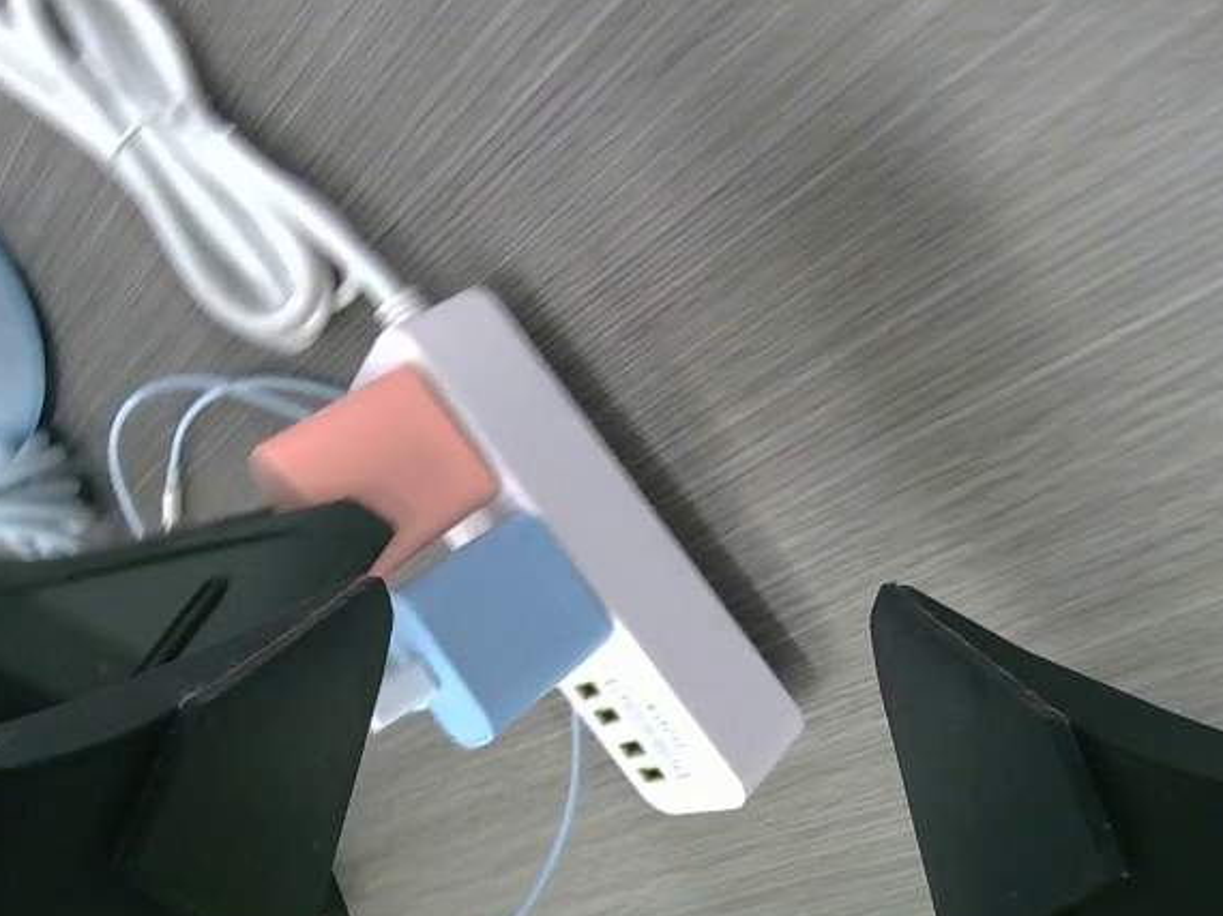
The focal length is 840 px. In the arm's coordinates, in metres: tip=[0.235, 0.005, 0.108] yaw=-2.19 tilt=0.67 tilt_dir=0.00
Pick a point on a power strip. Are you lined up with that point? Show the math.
Power strip: pixel (679, 698)
Going straight down, the gripper lands at: (778, 451)
Gap right in the picture ≈ -0.010 m
Gap up in the picture ≈ -0.055 m
Picture right, in the arm's axes = (cos(yaw), sin(yaw)) = (cos(-2.19), sin(-2.19)) = (-0.580, -0.814)
Picture up, in the arm's axes = (-sin(yaw), cos(yaw)) = (0.814, -0.580)
Move = gap right × picture right + gap up × picture up = -0.010 × (-0.580, -0.814) + (-0.055) × (0.814, -0.580) = (-0.039, 0.040) m
Goal = tip + move = (0.235, 0.005) + (-0.039, 0.040) = (0.196, 0.045) m
Distance to move = √((-0.039)² + 0.040²) = 0.056 m
Lined up (within 0.02 m)? 0.056 ≥ 0.02, so no
